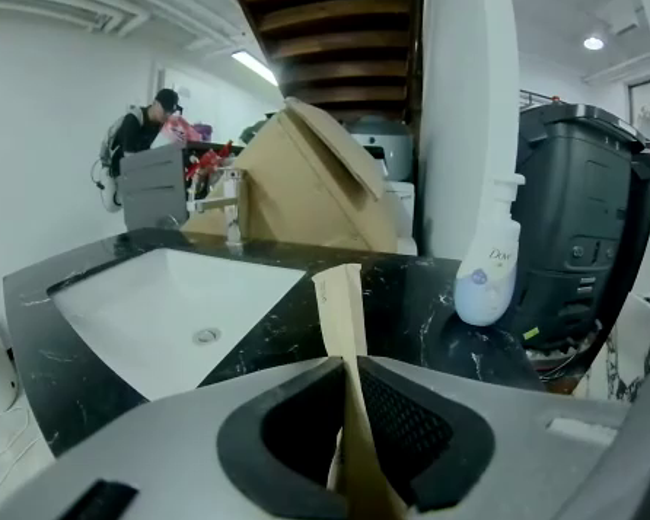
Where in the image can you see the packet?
(340, 306)

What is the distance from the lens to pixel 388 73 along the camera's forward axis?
1513 mm

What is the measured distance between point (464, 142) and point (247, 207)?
80.7cm

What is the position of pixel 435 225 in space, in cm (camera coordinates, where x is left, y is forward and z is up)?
(-65.4, 120.2, 20.6)

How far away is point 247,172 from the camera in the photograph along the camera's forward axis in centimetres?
48.2

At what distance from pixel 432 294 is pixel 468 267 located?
0.09 meters

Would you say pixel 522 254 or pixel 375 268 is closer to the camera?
pixel 375 268

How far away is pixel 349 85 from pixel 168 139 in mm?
1786

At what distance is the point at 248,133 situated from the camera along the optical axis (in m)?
1.37

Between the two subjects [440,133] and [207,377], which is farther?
[440,133]

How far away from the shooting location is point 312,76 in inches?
67.53

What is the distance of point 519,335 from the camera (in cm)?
64.9

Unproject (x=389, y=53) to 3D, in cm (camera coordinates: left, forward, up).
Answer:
(-49.9, 135.7, 174.3)

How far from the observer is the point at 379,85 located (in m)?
1.75

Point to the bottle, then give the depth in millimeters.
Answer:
(488,273), 190 millimeters

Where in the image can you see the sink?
(162, 316)

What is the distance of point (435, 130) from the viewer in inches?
49.93

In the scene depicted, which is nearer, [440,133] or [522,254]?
[522,254]

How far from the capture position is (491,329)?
8.14 inches

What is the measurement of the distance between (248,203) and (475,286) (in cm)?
49.3
